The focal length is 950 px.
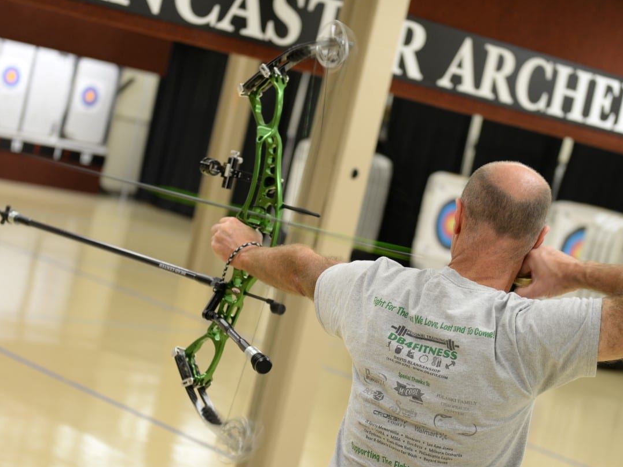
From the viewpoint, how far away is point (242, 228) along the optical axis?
172 centimetres

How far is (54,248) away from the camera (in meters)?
7.10

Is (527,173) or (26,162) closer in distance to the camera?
(527,173)

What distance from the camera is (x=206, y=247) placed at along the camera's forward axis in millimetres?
7029

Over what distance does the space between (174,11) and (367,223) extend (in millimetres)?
6463

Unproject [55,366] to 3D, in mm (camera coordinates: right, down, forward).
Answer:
(-1102, 574, 4148)

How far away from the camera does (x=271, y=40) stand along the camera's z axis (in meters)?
2.71

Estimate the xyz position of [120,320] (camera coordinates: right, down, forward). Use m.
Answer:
(-1.06, 0.48, 5.33)

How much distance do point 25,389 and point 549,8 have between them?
2.43 meters

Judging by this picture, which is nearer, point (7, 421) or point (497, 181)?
point (497, 181)

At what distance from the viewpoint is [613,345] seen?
1.20 m

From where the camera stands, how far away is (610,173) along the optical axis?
8275 millimetres

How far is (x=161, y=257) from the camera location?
776 cm

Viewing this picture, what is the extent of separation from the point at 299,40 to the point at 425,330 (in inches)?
65.1

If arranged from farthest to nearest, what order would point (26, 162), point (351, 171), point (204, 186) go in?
1. point (26, 162)
2. point (204, 186)
3. point (351, 171)

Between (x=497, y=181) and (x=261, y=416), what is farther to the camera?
(x=261, y=416)

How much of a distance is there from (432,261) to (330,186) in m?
5.30

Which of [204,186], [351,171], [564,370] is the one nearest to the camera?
[564,370]

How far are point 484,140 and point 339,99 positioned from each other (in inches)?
235

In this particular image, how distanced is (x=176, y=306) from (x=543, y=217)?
198 inches

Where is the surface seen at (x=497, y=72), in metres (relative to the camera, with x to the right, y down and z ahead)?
(0.61, -0.53, 3.08)

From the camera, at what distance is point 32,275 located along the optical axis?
5.90 meters

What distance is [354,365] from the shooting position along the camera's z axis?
1358 mm
